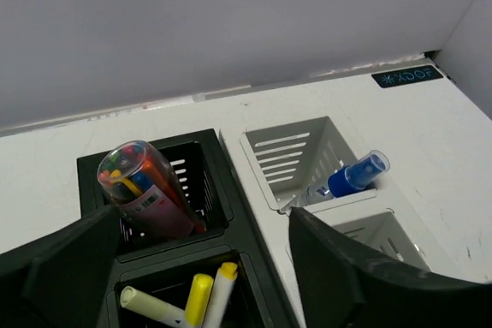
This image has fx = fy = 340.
The side offset from the fingertips to the bottle at pixel (351, 181) works out to 4.0 inches to the right.
In the pointing direction, the distance still to close between the jaws and the bottle at pixel (351, 181) is 2.6 inches.
